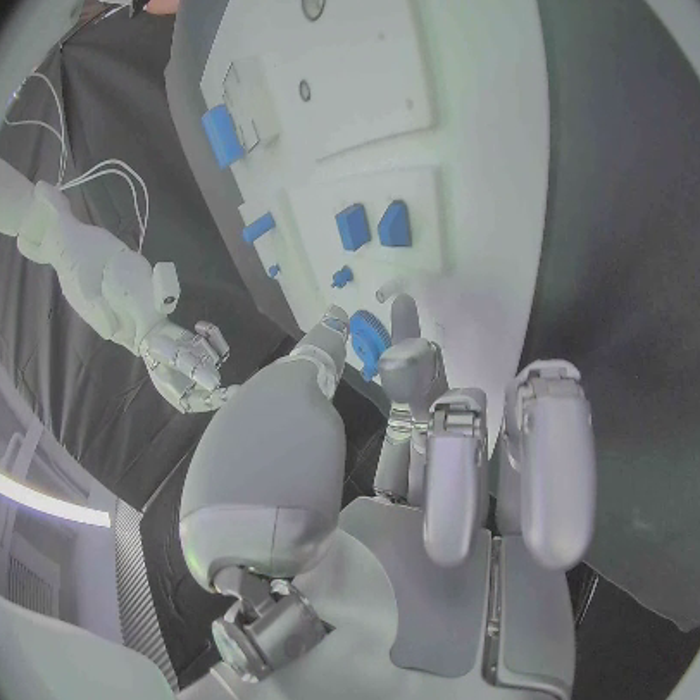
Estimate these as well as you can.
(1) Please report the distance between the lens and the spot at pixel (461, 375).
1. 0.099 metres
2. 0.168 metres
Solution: 2.
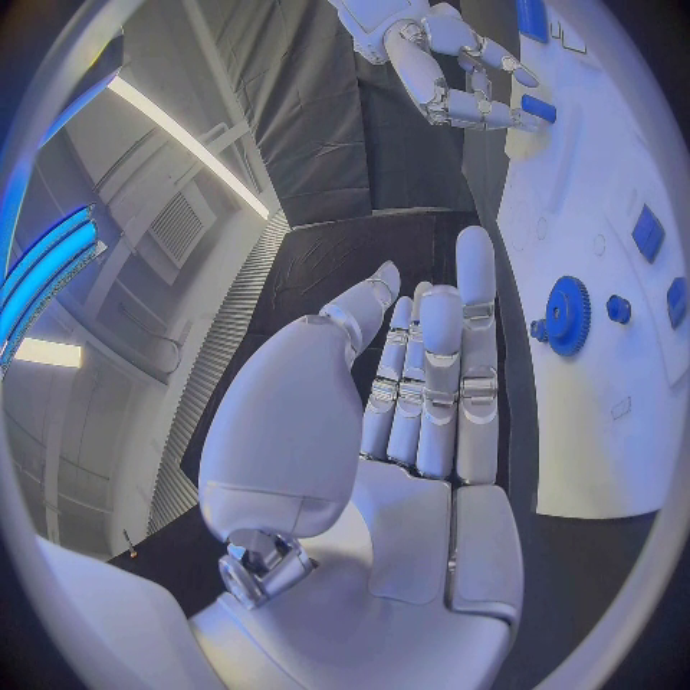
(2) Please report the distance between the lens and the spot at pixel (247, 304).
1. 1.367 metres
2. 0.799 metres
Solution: 1.
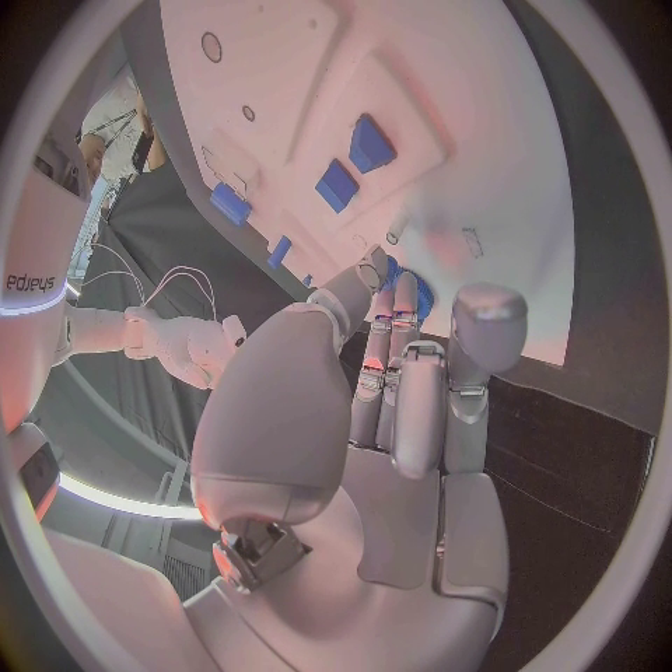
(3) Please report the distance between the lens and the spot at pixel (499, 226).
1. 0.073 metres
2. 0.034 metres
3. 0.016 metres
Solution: 1.
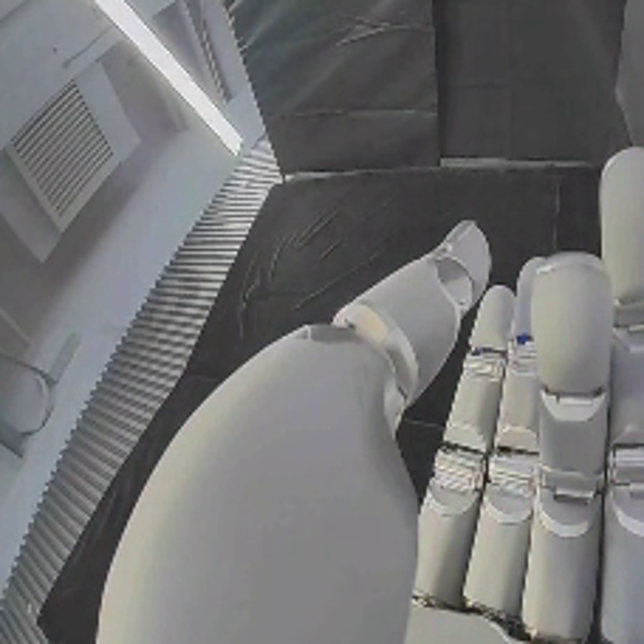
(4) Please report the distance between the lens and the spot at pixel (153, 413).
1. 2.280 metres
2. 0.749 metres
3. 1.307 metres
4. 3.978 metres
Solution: 3.
